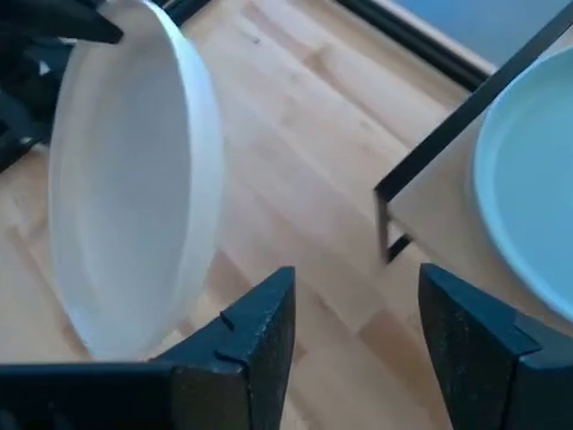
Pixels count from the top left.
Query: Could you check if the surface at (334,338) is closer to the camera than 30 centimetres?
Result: no
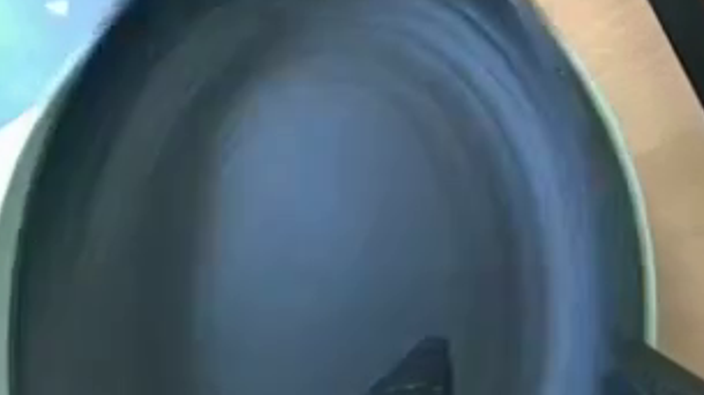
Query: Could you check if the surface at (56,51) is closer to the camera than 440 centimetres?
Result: yes
